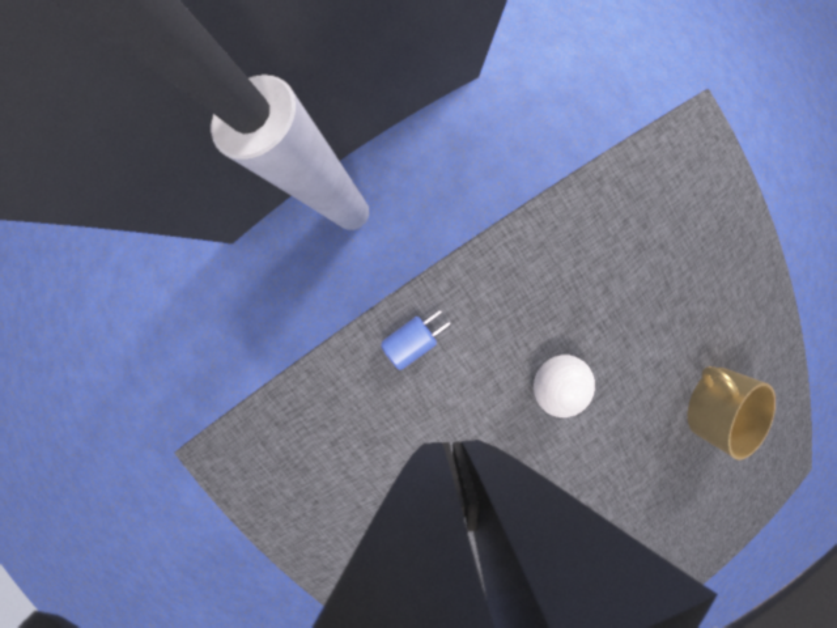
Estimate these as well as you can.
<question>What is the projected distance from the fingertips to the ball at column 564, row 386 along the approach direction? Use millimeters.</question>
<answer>The ball at column 564, row 386 is 178 millimeters ahead.</answer>
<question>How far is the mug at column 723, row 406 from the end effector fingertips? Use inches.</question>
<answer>The mug at column 723, row 406 is 14.8 inches away.</answer>
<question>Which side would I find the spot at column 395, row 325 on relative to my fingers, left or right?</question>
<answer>Going by the photo, left.</answer>
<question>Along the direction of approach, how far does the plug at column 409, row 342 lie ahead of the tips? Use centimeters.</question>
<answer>20.5 centimeters.</answer>
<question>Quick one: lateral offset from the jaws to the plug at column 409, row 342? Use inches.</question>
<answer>Probably 0.5 inches to the left.</answer>
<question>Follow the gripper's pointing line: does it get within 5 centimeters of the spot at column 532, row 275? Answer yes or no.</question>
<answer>No.</answer>
